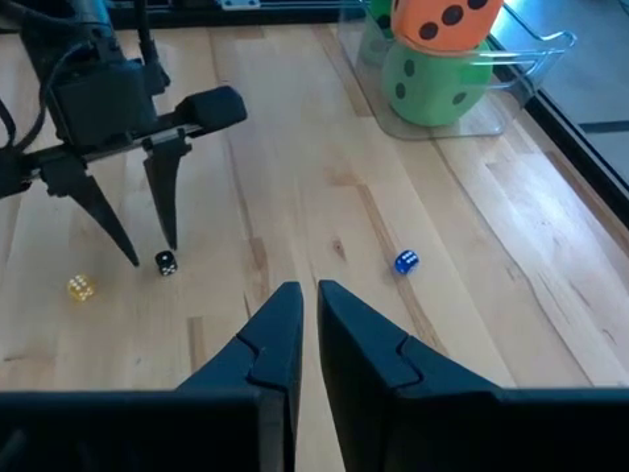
Which object has less sideways clearance from the picture's left border, the small die at (166, 263) or the green die at (433, 85)?
The small die
A graduated filter darkens the photo progressively toward its top edge. Which of the small die at (166, 263) or the green die at (433, 85) gets darkened more?
The green die
Does the orange die at (442, 24) come before or after the image centre in a right-to-left scan?
Before
Which direction, right or left, in the camera's frame, would you tell someone to slide the gripper so it sits level with the orange die at (442, 24) side to side?
Right
After applying np.flipud to the image, which would appear higher, the small die at (166, 263) or the orange die at (442, 24)?
The small die
